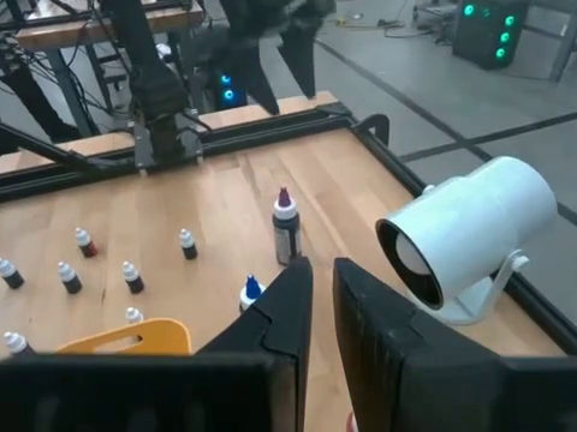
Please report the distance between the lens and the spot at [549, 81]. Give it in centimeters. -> 301.5 cm
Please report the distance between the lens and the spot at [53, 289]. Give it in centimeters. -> 52.7 cm
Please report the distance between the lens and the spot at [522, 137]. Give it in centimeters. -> 241.5 cm
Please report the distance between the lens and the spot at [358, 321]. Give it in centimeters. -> 8.4 cm
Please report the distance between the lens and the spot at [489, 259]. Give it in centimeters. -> 37.2 cm
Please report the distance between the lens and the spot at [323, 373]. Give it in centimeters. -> 41.5 cm
